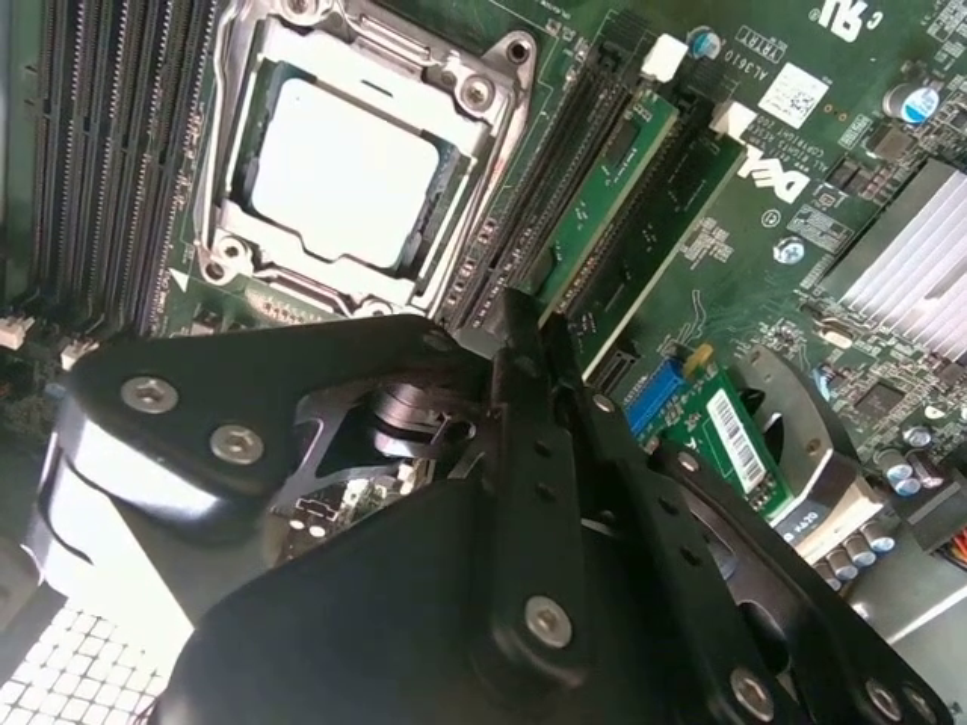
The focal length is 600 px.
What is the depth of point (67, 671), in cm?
18.7
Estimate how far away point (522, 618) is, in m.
0.063
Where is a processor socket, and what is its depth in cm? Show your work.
Position in the image: (367, 151)
Opposite edges: (228, 126), (495, 188)
Size in the image = sqrt((495 - 228)^2 + (188 - 126)^2) = 274 px
Real size: about 7.2 cm
Distance = focal length * real size / size in the image = 600 * 7.2 / 274 = 15.8 cm
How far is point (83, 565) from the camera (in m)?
0.076
